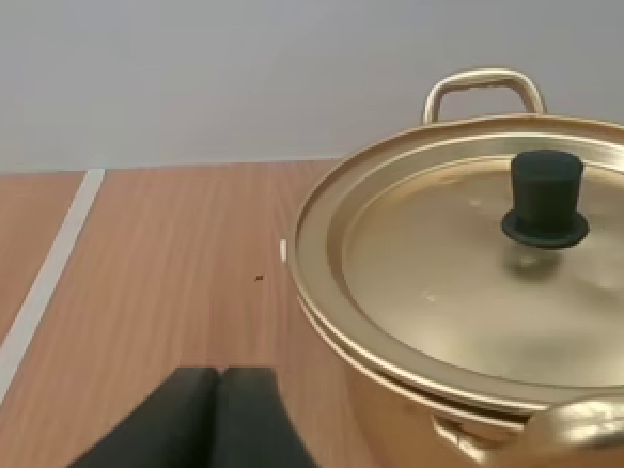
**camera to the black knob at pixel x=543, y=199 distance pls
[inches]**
10.3

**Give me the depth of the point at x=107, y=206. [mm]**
462

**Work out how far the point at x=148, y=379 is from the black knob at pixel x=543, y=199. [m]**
0.174

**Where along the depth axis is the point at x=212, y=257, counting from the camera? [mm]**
413

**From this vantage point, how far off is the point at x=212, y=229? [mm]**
435

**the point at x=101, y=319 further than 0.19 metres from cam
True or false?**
True

